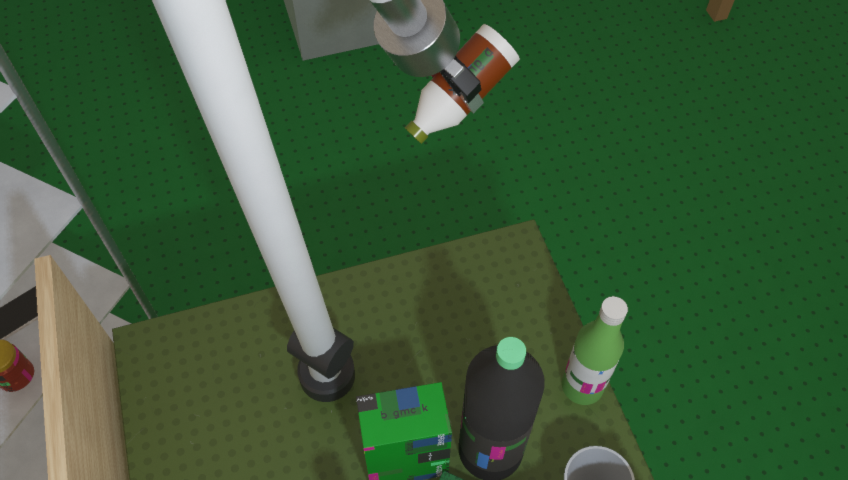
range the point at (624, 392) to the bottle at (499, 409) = 1090 millimetres.
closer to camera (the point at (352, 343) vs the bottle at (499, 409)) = The bottle at (499, 409).
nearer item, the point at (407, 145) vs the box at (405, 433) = The box at (405, 433).
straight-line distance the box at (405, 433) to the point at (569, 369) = 269 millimetres.
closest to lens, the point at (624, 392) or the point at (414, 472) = The point at (414, 472).
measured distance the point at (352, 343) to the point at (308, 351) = 68 millimetres.
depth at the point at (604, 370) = 1058 millimetres.
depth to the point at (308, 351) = 1052 millimetres.
